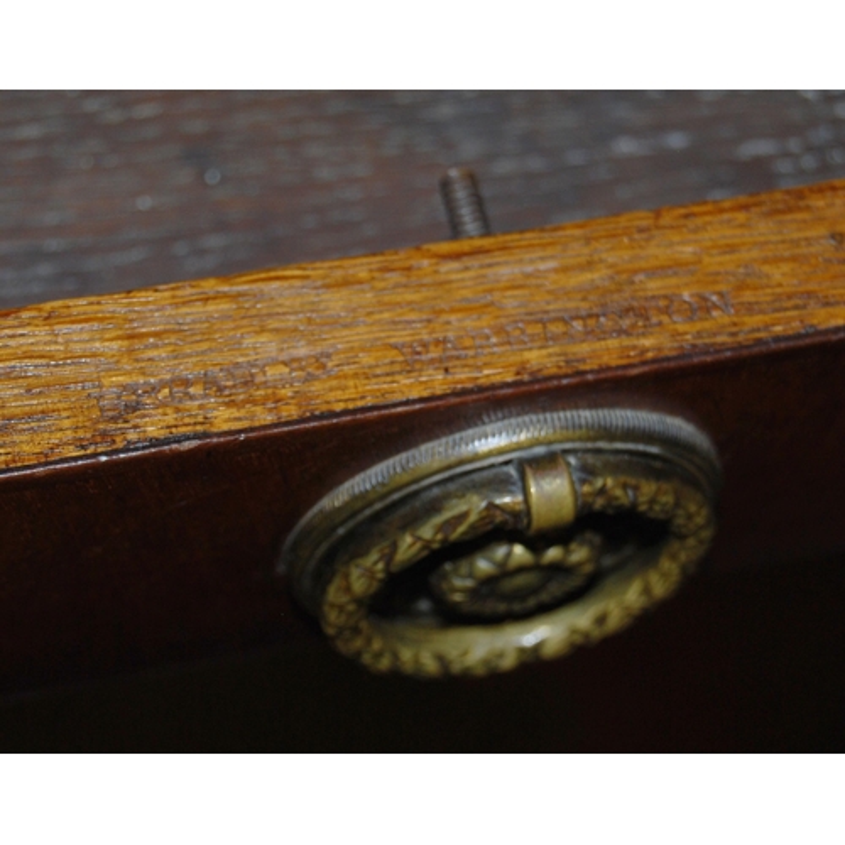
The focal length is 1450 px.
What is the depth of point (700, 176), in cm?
23.9
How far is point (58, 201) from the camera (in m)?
0.229
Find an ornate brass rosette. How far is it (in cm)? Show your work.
Location: (507, 541)
Edges: (301, 599), (717, 480)
Size in the image = √((717 − 301)² + (599 − 480)²) = 433 px
Physical size ≈ 5.2 cm
Depth = focal length × physical size ÷ size in the image = 1450 × 5.2 ÷ 433 = 17.4 cm
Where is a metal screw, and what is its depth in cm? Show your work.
Location: (463, 203)
Edges: (452, 168), (474, 237)
Size in the image = √((474 − 452)² + (237 − 168)²) = 72 px
Physical size ≈ 1.0 cm
Depth = focal length × physical size ÷ size in the image = 1450 × 1.0 ÷ 72 = 20.1 cm
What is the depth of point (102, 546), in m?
0.167
